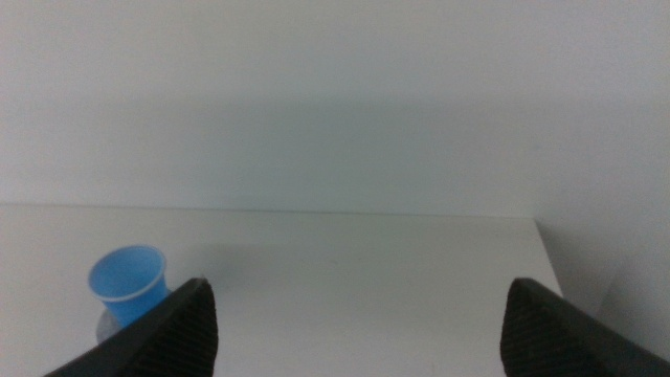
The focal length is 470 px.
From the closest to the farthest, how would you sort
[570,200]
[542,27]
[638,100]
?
[542,27] < [638,100] < [570,200]

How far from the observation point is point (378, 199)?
633mm

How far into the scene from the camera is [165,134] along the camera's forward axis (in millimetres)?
591

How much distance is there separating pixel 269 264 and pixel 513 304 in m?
0.489

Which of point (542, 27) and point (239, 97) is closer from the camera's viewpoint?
point (542, 27)

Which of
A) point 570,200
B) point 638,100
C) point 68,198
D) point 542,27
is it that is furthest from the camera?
point 68,198

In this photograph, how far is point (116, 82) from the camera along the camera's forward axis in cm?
55.3

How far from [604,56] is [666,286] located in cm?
29.7

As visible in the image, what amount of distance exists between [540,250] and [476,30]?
286 millimetres

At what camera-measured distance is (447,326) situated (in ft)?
1.663

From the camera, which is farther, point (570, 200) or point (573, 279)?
point (573, 279)

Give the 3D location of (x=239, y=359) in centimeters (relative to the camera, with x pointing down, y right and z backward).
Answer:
(16.9, -8.9, -47.7)

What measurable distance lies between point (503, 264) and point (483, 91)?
0.209 meters

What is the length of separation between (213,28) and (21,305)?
0.379 metres

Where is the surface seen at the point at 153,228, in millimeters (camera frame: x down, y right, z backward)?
(51, -235, -639)

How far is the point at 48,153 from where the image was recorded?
2.043 ft

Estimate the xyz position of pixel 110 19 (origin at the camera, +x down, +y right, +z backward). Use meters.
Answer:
(-0.183, -0.233, -0.508)

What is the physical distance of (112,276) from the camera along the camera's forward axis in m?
0.472

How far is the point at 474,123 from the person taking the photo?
0.554 meters

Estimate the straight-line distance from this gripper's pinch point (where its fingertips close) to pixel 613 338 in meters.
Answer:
0.055

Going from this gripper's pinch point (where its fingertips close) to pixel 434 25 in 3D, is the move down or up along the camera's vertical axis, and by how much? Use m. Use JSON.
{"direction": "up", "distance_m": 0.201}

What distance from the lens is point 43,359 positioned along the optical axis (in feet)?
1.576

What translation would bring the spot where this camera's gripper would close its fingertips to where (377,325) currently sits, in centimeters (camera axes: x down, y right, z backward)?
(11.2, 4.6, -38.9)

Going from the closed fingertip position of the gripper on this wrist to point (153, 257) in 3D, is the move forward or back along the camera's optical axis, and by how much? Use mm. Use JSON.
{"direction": "forward", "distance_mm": 368}

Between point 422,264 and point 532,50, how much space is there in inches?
10.57

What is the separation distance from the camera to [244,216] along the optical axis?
0.659 meters
